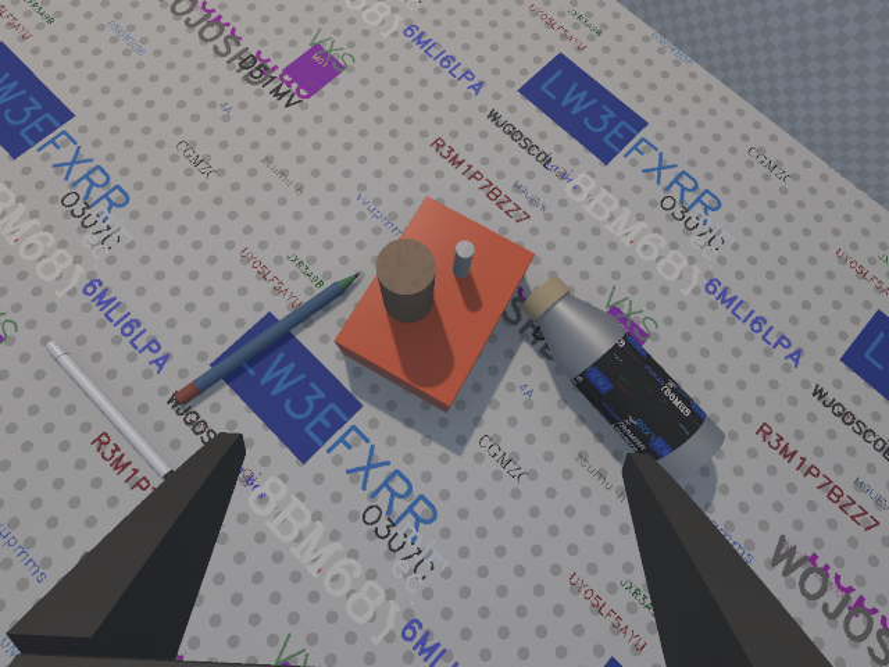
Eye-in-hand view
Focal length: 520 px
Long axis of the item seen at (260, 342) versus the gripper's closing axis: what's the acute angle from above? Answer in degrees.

Around 41 deg.

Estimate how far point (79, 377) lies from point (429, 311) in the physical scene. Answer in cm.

Around 21.9 centimetres.

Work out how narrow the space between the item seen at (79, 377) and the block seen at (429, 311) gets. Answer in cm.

Around 12.1 centimetres.

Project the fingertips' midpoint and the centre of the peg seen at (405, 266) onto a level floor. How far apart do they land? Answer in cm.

Around 9.3 centimetres.

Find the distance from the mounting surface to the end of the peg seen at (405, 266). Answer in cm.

Around 5.2 centimetres.

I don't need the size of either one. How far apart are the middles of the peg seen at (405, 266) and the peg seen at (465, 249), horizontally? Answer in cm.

Around 3.7 centimetres.

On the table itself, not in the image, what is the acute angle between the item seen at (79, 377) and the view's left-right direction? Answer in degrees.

Around 44 deg.

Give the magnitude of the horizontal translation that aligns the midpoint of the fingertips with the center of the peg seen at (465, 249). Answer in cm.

Around 11.3 centimetres.

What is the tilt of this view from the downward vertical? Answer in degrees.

Around 14 deg.

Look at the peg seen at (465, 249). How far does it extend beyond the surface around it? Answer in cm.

Around 3.1 centimetres.

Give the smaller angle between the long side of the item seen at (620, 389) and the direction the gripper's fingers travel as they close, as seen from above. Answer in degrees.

Around 47 deg.

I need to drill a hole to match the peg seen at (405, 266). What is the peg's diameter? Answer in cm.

Around 3.0 centimetres.

